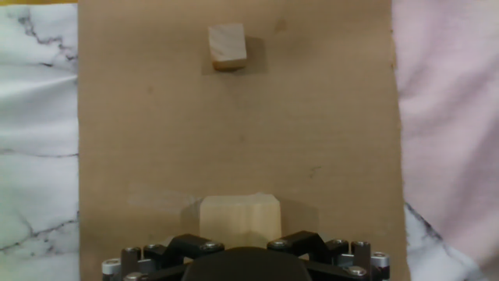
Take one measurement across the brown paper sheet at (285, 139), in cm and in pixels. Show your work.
Actual span ≈ 29.0 cm
Edges: (80, 140), (399, 139)
Span in the image = √((399 − 80)² + (140 − 139)²) = 319 px
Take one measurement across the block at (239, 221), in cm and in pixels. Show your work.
Actual span ≈ 5.9 cm
Edges: (199, 222), (280, 220)
Span in the image = √((280 − 199)² + (222 − 220)²) = 81 px
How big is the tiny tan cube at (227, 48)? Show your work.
Actual span ≈ 3.9 cm
Edges: (225, 24), (230, 70)
Span in the image = √((230 − 225)² + (70 − 24)²) = 46 px
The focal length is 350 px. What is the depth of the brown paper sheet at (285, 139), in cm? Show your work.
Distance = focal length × actual span ÷ span in the image = 350 × 29.0 ÷ 319 = 31.8 cm
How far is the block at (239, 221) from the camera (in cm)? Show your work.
Distance = focal length × actual span ÷ span in the image = 350 × 5.9 ÷ 81 = 25.5 cm
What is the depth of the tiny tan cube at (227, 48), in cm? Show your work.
Distance = focal length × actual span ÷ span in the image = 350 × 3.9 ÷ 46 = 29.7 cm
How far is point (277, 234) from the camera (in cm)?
26.3
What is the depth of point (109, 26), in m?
0.323
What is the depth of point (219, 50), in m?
0.293
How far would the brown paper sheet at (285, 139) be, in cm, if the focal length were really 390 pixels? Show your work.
Distance = focal length × actual span ÷ span in the image = 390 × 29.0 ÷ 319 = 35.5 cm
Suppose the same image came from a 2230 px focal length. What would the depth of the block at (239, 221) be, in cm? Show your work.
Distance = focal length × actual span ÷ span in the image = 2230 × 5.9 ÷ 81 = 162.4 cm
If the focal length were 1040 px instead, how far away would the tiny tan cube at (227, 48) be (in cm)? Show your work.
Distance = focal length × actual span ÷ span in the image = 1040 × 3.9 ÷ 46 = 88.2 cm
